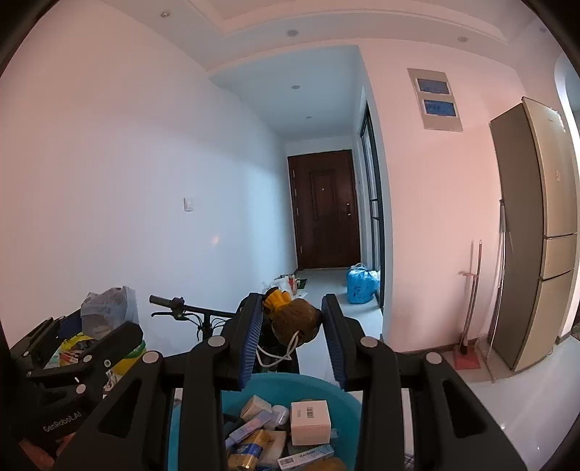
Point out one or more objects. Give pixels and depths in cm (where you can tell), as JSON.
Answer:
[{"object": "small brown-and-yellow toy", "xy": [292, 315], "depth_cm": 10.8}, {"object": "white cord", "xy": [288, 357]}]

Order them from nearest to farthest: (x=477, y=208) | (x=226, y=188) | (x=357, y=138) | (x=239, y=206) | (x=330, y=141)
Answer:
(x=477, y=208), (x=226, y=188), (x=239, y=206), (x=357, y=138), (x=330, y=141)

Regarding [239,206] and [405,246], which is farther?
[239,206]

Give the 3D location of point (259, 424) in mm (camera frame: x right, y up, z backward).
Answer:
(-51, -310, -285)

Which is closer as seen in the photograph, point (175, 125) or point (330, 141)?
point (175, 125)

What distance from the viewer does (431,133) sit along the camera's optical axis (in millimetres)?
1106

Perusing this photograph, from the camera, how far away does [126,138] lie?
790 mm

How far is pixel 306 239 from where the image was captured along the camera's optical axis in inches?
162.74

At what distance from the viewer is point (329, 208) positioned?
393.9 cm

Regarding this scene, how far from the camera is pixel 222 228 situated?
5.733 feet

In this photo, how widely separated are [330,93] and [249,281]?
87.07 inches

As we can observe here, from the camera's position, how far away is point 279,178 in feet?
11.129

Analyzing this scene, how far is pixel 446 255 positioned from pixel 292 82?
6.639ft

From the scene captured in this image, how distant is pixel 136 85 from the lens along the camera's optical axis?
2.495 ft

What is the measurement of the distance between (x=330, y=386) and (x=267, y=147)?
3015 millimetres

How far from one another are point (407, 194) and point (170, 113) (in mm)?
1571

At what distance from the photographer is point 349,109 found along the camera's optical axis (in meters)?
2.479

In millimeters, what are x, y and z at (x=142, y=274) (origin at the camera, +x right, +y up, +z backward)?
(-726, -161, -930)
